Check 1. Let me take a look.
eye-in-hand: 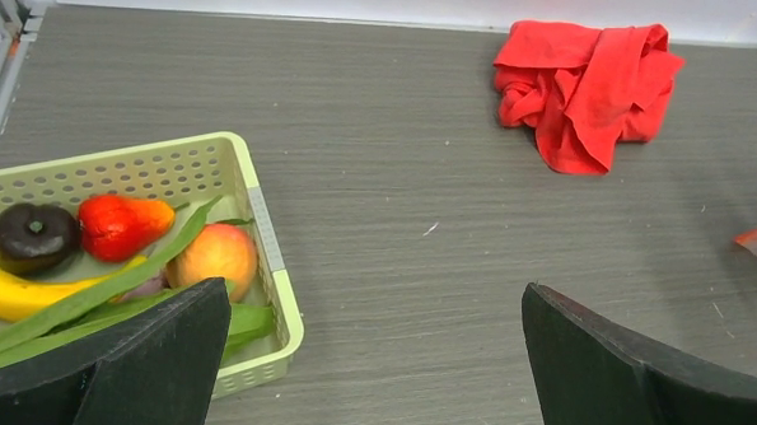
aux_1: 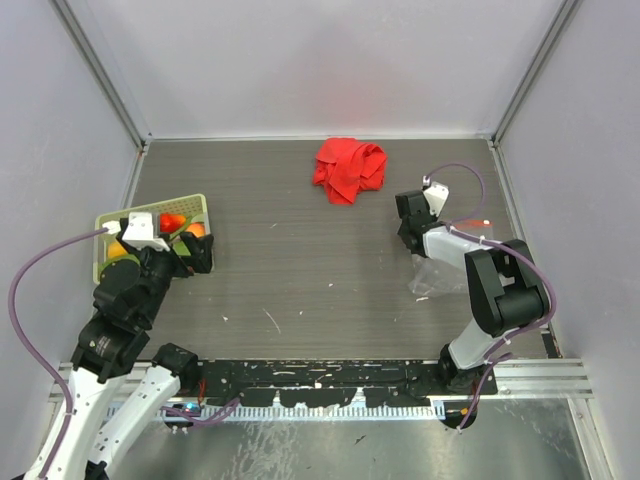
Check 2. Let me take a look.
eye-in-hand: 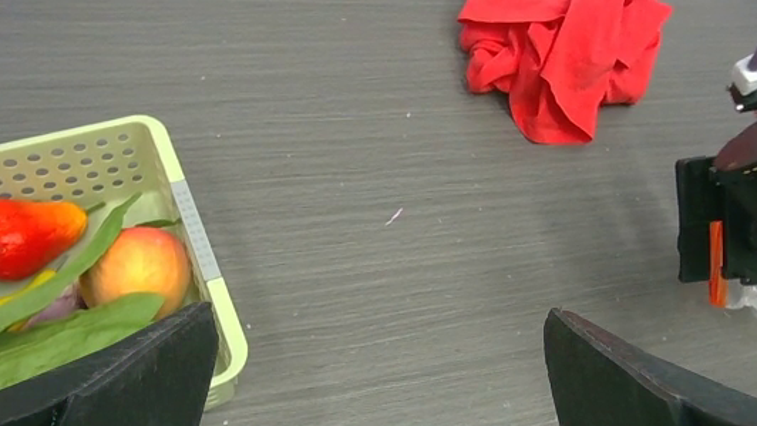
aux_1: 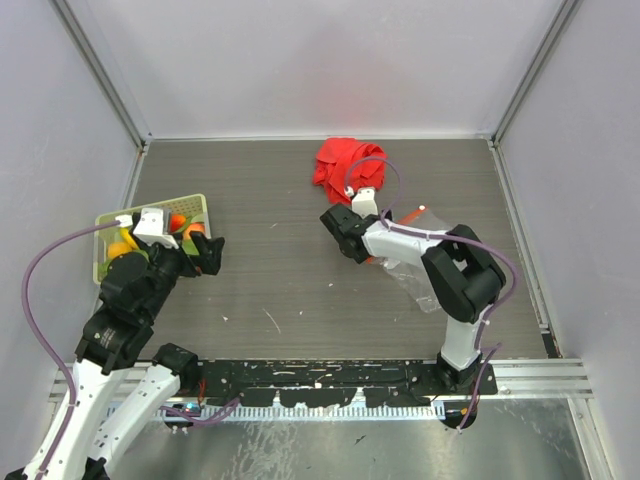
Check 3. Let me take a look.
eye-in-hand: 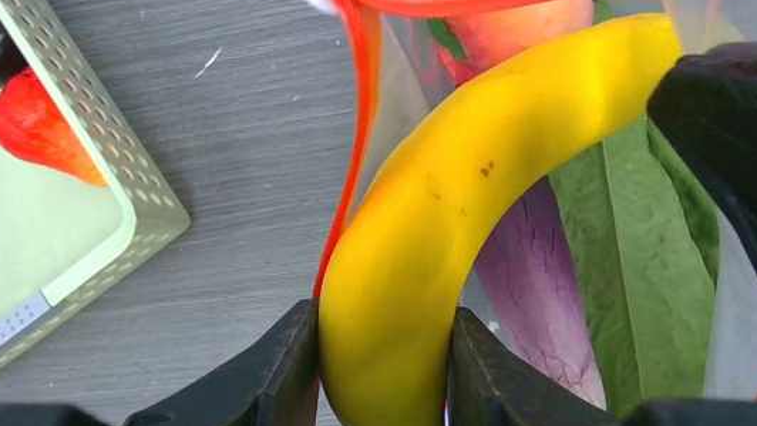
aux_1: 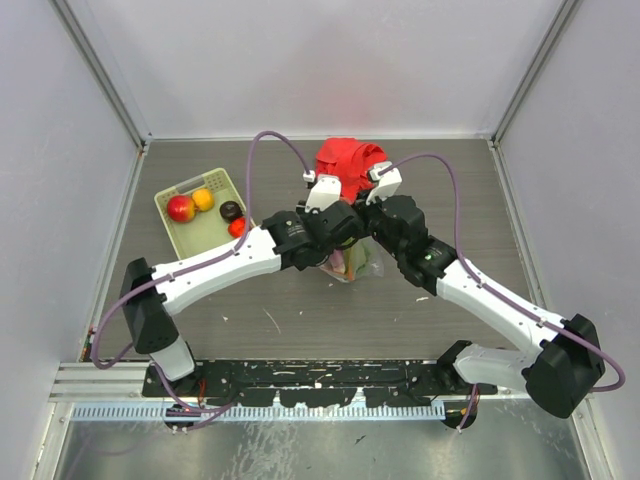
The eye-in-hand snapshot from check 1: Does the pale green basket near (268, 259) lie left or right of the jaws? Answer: Left
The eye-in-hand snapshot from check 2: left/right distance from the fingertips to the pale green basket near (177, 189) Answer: Left by 14.0 centimeters
